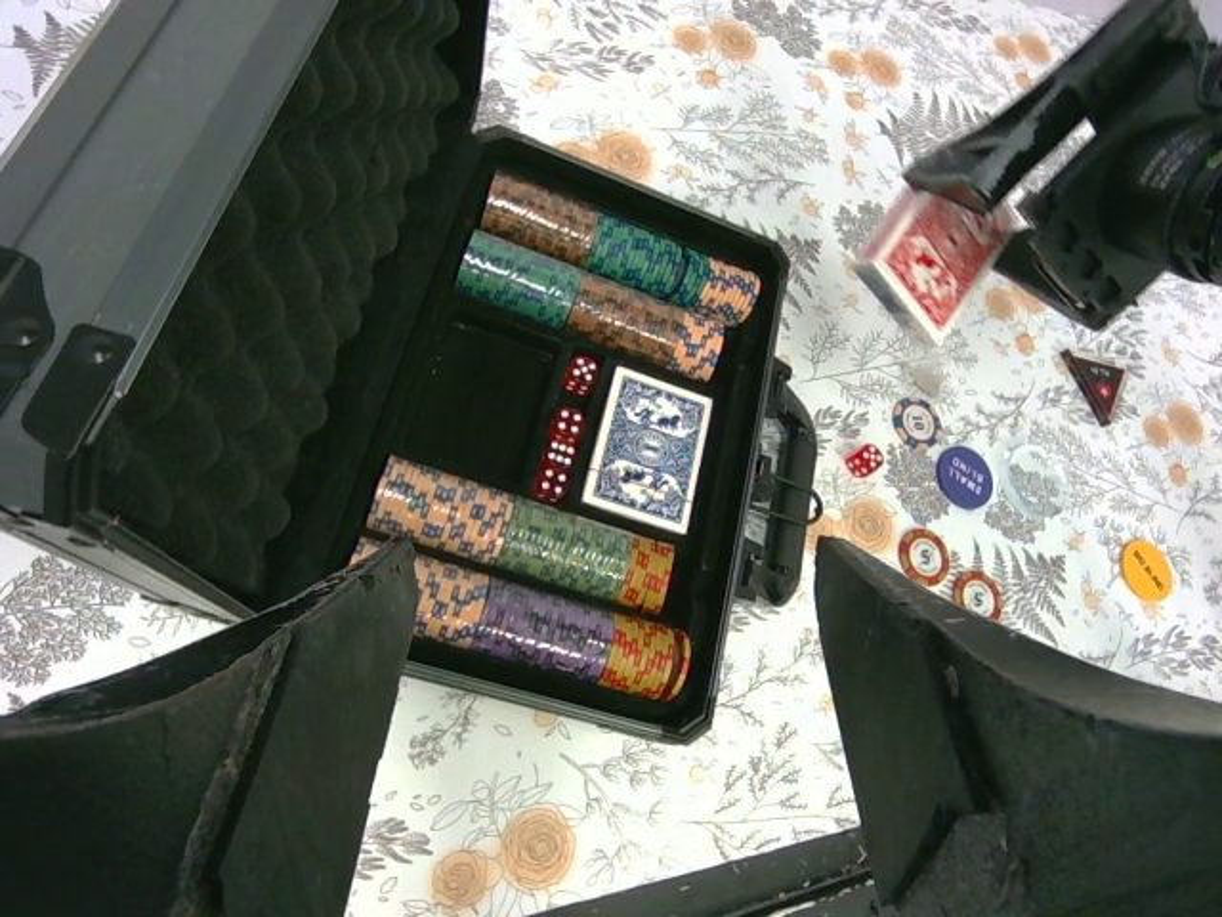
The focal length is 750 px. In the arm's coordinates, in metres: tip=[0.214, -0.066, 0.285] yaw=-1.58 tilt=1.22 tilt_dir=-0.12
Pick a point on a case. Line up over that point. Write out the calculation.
Case: pixel (235, 415)
Where the gripper would land: (468, 658)
Offset right in the image ≈ -0.098 m
Offset up in the image ≈ 0.067 m
Image right, in the arm's axes = (cos(yaw), sin(yaw)) = (cos(-1.58), sin(-1.58)) = (-0.009, -1.000)
Image up, in the arm's axes = (-sin(yaw), cos(yaw)) = (1.000, -0.009)
Move = offset right * image right + offset up * image up = -0.098 * (-0.009, -1.000) + 0.067 * (1.000, -0.009) = (0.068, 0.097) m
New position = tip + move = (0.214, -0.066) + (0.068, 0.097) = (0.282, 0.031) m
Length of the move = sqrt(0.068^2 + 0.097^2) = 0.118 m
Lined up to begin with (within 0.02 m)? 0.118 >= 0.02, so no
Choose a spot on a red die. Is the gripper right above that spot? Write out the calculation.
Red die: pixel (863, 463)
Where the gripper would land: (468, 658)
Offset right in the image ≈ 0.268 m
Offset up in the image ≈ 0.141 m
Image right, in the arm's axes = (cos(yaw), sin(yaw)) = (cos(-1.58), sin(-1.58)) = (-0.009, -1.000)
Image up, in the arm's axes = (-sin(yaw), cos(yaw)) = (1.000, -0.009)
Move = offset right * image right + offset up * image up = 0.268 * (-0.009, -1.000) + 0.141 * (1.000, -0.009) = (0.139, -0.269) m
New position = tip + move = (0.214, -0.066) + (0.139, -0.269) = (0.353, -0.335) m
Length of the move = sqrt(0.139^2 + (-0.269)^2) = 0.303 m
Lined up (within 0.02 m)? 0.303 >= 0.02, so no
